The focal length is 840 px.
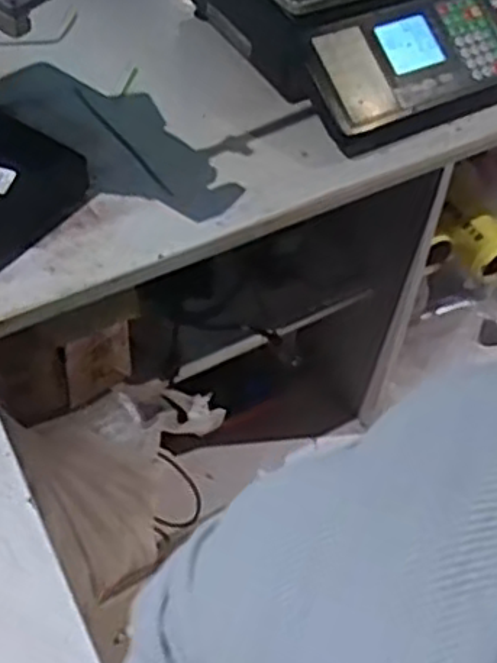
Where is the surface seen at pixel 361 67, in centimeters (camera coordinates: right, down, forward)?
(13.9, -32.4, 99.2)

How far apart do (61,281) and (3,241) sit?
7.7 cm

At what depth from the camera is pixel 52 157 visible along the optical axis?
0.91 meters

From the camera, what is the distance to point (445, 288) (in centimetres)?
149.9

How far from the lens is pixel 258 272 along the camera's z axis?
1315 millimetres

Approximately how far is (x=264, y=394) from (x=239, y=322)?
8.42 inches

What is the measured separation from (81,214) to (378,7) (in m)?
0.45

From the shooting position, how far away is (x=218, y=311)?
1326 millimetres

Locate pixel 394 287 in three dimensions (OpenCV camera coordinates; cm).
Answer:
(23.7, -7.2, 134.4)

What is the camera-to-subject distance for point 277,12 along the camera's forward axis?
3.255 feet

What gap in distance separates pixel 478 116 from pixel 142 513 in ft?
2.25

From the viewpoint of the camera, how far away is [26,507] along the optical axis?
724 millimetres

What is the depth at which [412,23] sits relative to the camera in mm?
1015

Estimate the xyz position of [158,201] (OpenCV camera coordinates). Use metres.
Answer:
(-0.103, -0.149, 0.952)

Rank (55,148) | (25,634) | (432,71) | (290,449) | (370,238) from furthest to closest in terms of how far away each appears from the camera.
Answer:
(290,449)
(370,238)
(432,71)
(55,148)
(25,634)

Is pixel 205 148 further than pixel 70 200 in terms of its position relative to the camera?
Yes

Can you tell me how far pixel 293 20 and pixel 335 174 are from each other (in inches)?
7.65

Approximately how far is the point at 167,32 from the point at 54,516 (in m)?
0.68

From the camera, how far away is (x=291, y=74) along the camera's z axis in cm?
104.0

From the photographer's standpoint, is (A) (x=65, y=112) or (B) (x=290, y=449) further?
(B) (x=290, y=449)

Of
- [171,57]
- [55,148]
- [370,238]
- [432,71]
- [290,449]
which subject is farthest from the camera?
[290,449]

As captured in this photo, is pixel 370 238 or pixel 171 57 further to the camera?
pixel 370 238

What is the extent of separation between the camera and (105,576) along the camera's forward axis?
1137 mm
